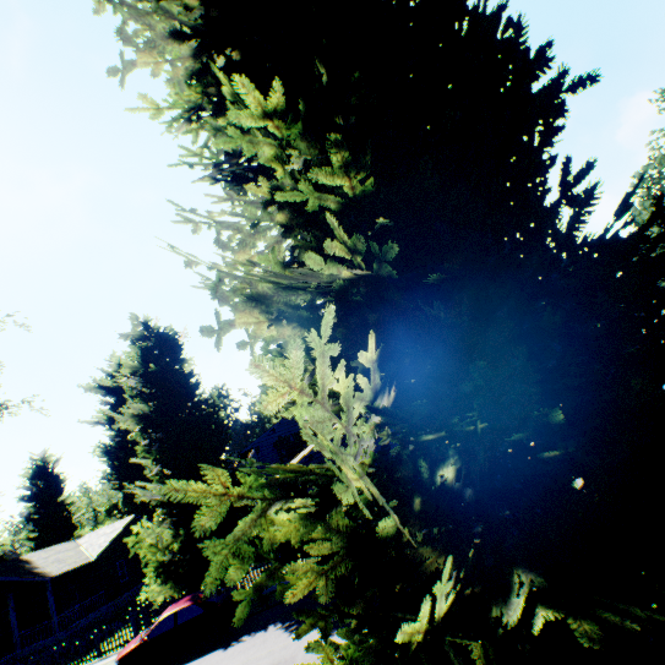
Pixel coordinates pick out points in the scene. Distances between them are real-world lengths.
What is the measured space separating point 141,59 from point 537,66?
5076 mm

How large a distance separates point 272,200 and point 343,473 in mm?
3428

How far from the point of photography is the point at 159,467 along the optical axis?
19.7 metres

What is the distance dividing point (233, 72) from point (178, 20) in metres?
0.85

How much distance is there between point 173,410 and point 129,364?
3.45 meters

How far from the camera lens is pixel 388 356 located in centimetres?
426

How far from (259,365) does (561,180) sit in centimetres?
395

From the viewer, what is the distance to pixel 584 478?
9.86 feet

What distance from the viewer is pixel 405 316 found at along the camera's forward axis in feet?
12.6

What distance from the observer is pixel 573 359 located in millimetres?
3201

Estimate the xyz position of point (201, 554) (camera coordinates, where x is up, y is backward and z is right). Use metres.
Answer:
(-10.38, -18.09, -6.10)

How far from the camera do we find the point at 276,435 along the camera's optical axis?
34.2 meters

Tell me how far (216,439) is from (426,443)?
68.6ft

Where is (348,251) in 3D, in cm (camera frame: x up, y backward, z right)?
(75, -368, 15)

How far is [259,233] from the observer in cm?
615

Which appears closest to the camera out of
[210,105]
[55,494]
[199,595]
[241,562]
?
[241,562]

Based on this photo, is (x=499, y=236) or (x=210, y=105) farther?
(x=210, y=105)

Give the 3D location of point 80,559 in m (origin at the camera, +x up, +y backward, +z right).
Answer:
(-16.77, -28.80, -18.59)

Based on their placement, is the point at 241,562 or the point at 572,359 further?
the point at 241,562

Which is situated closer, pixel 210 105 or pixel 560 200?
pixel 560 200

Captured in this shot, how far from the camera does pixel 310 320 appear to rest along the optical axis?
151 inches

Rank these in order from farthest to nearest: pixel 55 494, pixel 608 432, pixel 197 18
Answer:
pixel 55 494 → pixel 197 18 → pixel 608 432

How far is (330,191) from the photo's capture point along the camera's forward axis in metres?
4.17
